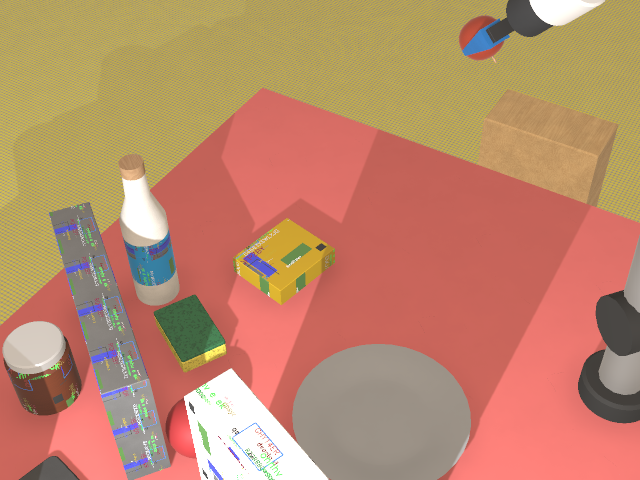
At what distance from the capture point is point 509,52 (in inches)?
131.53

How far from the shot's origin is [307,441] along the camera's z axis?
107.8 cm

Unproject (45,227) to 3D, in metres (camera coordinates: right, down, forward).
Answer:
(-0.820, -0.037, 2.732)

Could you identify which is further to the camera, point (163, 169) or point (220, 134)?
point (163, 169)

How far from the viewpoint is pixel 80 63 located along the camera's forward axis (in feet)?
10.958

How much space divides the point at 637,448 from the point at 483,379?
19.7 centimetres

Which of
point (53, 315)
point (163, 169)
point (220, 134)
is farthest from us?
point (163, 169)

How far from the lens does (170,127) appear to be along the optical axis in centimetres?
306.3

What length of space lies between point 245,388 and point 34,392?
1.287 feet

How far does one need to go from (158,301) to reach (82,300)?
8.73 inches

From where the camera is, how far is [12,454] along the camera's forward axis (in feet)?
3.577

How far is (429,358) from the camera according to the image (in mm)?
1157

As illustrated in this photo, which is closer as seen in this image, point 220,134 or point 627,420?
point 627,420

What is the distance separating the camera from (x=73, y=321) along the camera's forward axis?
1235mm

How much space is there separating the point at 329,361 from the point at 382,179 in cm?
37.7

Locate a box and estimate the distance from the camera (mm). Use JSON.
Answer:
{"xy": [284, 260], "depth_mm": 1267}

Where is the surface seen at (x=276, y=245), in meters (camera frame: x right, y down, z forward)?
(-0.061, 0.008, 1.288)

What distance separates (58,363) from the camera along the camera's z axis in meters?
1.082

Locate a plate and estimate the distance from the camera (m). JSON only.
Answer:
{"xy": [381, 415], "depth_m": 1.115}
